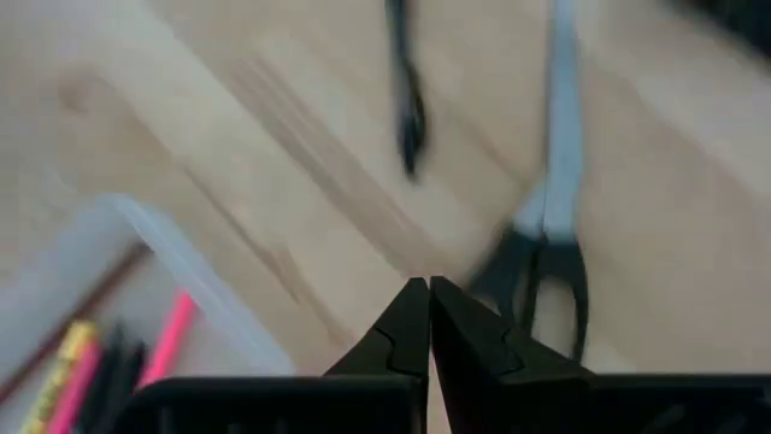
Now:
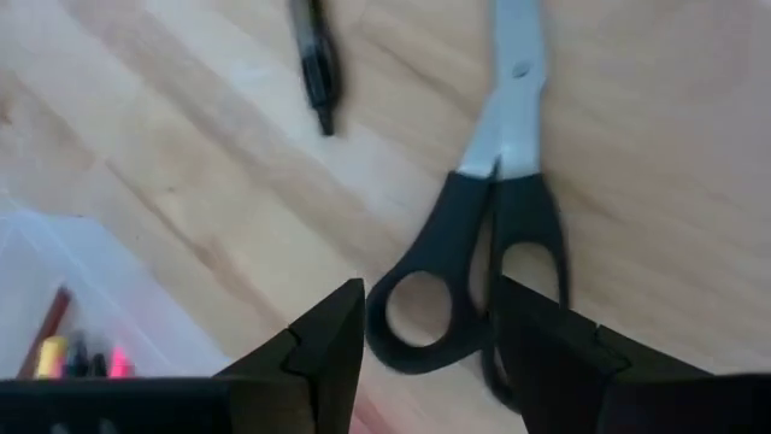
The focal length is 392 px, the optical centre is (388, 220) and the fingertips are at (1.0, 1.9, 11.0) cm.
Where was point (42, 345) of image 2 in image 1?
[72, 326]
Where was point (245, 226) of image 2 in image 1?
[317, 241]
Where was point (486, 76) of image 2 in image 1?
[539, 160]
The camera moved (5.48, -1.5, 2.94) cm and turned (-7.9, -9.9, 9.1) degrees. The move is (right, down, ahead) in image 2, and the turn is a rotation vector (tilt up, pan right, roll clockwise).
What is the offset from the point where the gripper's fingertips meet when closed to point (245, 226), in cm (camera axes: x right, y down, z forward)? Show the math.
In image 1: (317, 241)
Lens distortion: small
Without the rotation = (317, 241) rotated by (7.9, 9.9, -9.1) degrees = (385, 193)
Disparity in x = 385 - 245 = 140 px
Pixels from centre = 385 - 388 = -3 px
Depth = (focal length * move right - pixels from centre * move ahead) / disparity = (392 * 5.48 - (-3) * 2.94) / 140 = (2148.16 - (-8.82)) / 140 = 2156.98 / 140 = 15.4 cm
Right of the camera = (x - centre x) * depth / focal length = (245 - 388) * 15.4 / 392 = -5.6 cm
Down from the camera = (y - centre y) * depth / focal length = (226 - 220) * 15.4 / 392 = 0.2 cm
Offset = (right, down, depth) - fingertips = (-5.6, 0.2, 15.4) - (1.0, 1.9, 11.0) = (-6.6, -1.7, 4.4) cm
Between the fingers? no
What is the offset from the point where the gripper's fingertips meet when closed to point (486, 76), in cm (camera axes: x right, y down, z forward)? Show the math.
In image 1: (539, 160)
Lens distortion: small
Without the rotation = (539, 160) rotated by (7.9, 9.9, -9.1) degrees = (613, 63)
Disparity in x = 613 - 486 = 127 px
Pixels from centre = 613 - 388 = 225 px
Depth = (focal length * move right - pixels from centre * move ahead) / disparity = (392 * 5.48 - 225 * 2.94) / 127 = (2148.16 - 661.5) / 127 = 1486.66 / 127 = 11.7 cm
Right of the camera = (x - centre x) * depth / focal length = (486 - 388) * 11.7 / 392 = 2.9 cm
Down from the camera = (y - centre y) * depth / focal length = (76 - 220) * 11.7 / 392 = -4.3 cm
Offset = (right, down, depth) - fingertips = (2.9, -4.3, 11.7) - (1.0, 1.9, 11.0) = (1.9, -6.2, 0.7) cm
Between the fingers? no
